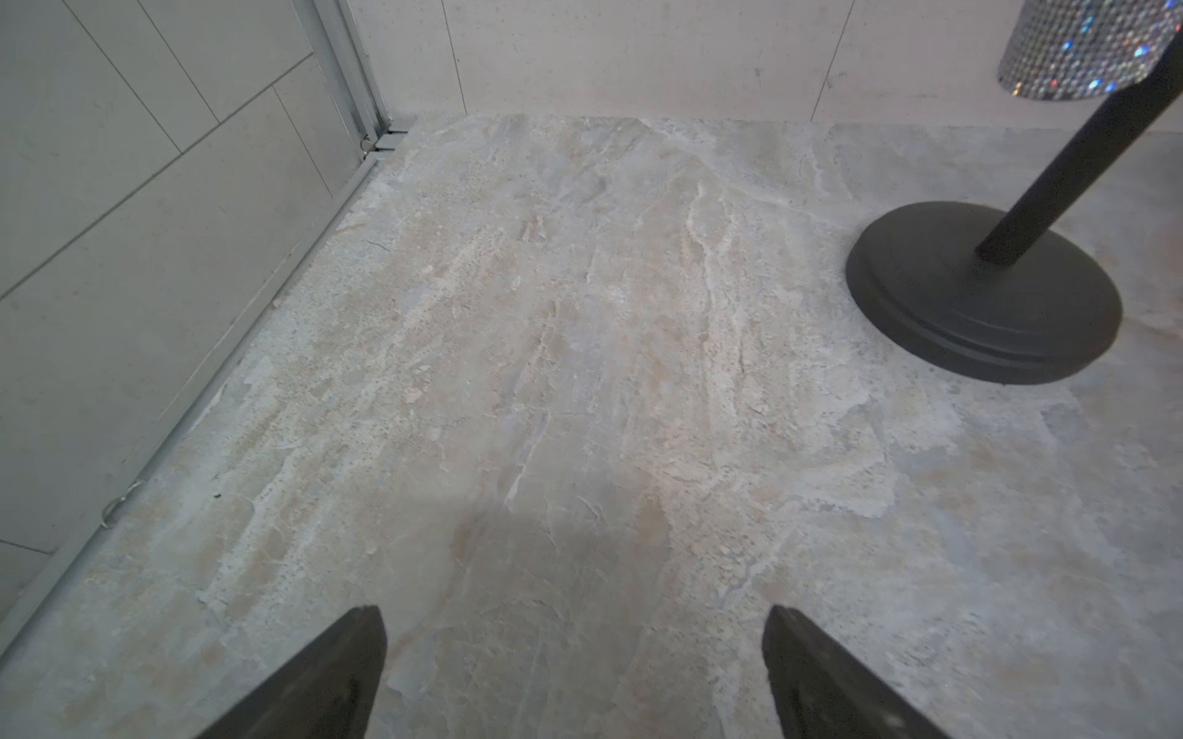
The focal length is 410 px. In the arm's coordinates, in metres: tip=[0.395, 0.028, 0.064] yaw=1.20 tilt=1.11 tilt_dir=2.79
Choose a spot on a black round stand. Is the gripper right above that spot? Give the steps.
Black round stand: pixel (1008, 319)
Where the gripper would land: (589, 640)
Gap right in the image ≈ 0.186 m
Gap up in the image ≈ 0.110 m
Image right, in the arm's axes = (cos(yaw), sin(yaw)) = (cos(1.20), sin(1.20)) = (0.362, 0.932)
Image up, in the arm's axes = (-sin(yaw), cos(yaw)) = (-0.932, 0.362)
Move = gap right × image right + gap up × image up = 0.186 × (0.362, 0.932) + 0.110 × (-0.932, 0.362) = (-0.035, 0.213) m
New position = tip + move = (0.395, 0.028) + (-0.035, 0.213) = (0.360, 0.241) m
Length of the move = √((-0.035)² + 0.213²) = 0.216 m
Lined up (within 0.02 m)? 0.216 ≥ 0.02, so no
